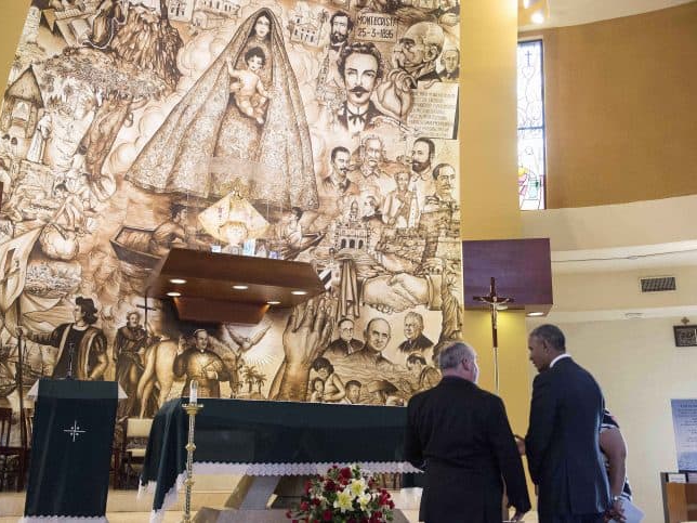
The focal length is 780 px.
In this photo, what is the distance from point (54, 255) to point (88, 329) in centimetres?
98

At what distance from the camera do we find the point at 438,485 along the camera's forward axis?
3.93m

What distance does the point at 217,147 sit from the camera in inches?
406

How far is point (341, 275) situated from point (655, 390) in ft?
22.3

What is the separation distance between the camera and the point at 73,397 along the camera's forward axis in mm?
6519

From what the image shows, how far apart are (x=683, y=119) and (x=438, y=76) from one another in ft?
12.7

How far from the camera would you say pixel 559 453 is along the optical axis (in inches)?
150

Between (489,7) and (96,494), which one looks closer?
(96,494)

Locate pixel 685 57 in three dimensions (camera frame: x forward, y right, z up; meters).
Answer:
(11.91, 5.16, 3.12)

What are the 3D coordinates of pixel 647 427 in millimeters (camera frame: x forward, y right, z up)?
(13618, 5241, -2900)

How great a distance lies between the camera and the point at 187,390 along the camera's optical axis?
952cm

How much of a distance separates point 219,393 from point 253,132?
3.51m

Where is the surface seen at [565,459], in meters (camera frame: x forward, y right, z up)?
(3.79, 1.06, -0.96)

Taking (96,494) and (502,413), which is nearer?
(502,413)

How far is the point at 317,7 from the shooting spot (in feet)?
36.1

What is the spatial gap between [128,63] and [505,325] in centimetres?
595

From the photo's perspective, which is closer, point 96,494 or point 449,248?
point 96,494

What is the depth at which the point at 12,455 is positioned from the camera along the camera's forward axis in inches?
333

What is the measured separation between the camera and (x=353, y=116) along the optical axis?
10836mm

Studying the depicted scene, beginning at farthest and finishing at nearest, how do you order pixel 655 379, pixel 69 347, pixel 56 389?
pixel 655 379 → pixel 69 347 → pixel 56 389

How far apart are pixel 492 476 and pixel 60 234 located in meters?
7.04

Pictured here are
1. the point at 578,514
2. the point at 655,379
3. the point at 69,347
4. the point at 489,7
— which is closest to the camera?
the point at 578,514

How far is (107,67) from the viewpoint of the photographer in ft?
32.7
